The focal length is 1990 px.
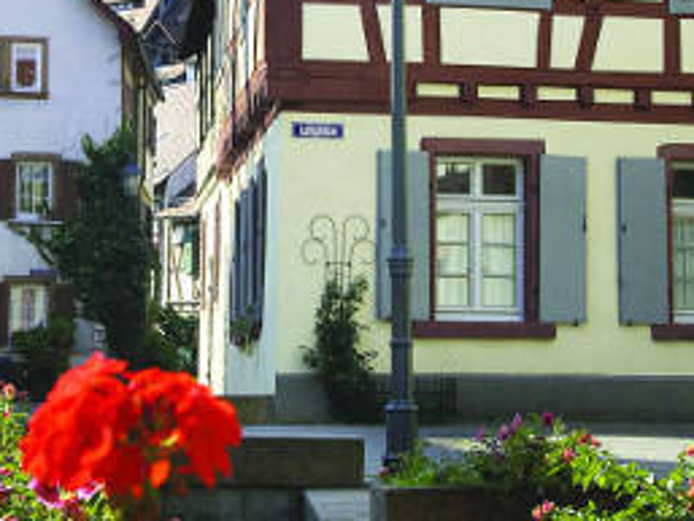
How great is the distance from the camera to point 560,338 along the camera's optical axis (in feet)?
63.9

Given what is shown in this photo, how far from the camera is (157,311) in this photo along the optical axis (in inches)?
1551

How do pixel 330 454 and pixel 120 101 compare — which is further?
pixel 120 101

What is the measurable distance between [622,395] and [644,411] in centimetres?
26

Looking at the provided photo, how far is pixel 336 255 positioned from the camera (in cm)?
1911

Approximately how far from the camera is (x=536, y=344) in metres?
19.4

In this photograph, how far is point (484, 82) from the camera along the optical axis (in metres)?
19.4

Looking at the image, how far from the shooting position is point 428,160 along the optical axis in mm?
19382

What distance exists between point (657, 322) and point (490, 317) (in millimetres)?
1630

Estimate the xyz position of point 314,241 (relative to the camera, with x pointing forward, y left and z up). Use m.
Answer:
(19.06, 0.31, 0.18)

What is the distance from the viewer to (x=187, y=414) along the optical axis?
2808 millimetres

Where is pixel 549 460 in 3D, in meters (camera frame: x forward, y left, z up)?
(5.79, -0.58, -0.57)

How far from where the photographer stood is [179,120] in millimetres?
76787

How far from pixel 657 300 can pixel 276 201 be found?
3.84m

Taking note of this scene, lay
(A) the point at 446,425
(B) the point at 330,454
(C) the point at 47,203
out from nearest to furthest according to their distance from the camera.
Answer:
(B) the point at 330,454 < (A) the point at 446,425 < (C) the point at 47,203

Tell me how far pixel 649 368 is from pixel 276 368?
3.63m

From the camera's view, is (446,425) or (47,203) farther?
(47,203)

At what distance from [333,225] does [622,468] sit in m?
13.5

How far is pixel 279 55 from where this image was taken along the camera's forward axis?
19.0 m

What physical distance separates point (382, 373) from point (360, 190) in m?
1.76

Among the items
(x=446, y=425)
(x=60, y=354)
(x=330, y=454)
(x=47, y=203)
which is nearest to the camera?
(x=330, y=454)

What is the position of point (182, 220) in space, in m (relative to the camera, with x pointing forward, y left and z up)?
(53.13, 4.40, 1.08)
